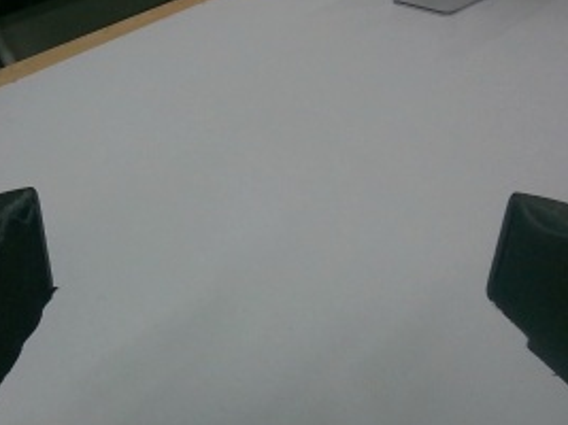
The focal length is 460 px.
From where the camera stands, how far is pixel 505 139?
0.846 feet

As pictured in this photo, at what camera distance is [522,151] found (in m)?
0.249

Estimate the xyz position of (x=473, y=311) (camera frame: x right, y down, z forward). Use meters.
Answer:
(0.070, 0.037, 0.178)

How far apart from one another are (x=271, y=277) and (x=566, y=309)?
13.1 cm

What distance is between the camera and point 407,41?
35.8 cm

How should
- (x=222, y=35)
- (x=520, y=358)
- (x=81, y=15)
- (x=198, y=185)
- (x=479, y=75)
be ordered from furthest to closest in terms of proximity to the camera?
(x=81, y=15) > (x=222, y=35) > (x=479, y=75) > (x=198, y=185) > (x=520, y=358)

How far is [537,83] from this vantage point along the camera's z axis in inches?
11.69

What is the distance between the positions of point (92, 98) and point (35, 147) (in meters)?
0.065

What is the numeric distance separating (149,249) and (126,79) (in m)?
0.196

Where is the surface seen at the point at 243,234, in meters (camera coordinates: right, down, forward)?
(-0.019, 0.011, 0.216)

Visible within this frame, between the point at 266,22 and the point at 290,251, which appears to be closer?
the point at 290,251

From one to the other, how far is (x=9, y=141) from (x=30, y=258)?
0.888ft

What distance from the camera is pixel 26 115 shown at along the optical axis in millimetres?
325

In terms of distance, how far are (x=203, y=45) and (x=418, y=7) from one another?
7.17 inches

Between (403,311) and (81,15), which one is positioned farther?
(81,15)

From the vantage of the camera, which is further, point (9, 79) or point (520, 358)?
point (9, 79)

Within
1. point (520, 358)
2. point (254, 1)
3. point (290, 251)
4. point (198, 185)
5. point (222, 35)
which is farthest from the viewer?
point (254, 1)

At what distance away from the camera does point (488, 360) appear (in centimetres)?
16.3

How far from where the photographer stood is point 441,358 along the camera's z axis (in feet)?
0.540

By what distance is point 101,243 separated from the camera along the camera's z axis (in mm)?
218

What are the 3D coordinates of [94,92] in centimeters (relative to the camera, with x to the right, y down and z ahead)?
(-14.5, -9.2, 34.2)

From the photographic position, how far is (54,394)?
0.160 meters

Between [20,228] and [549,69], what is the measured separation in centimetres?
32.9
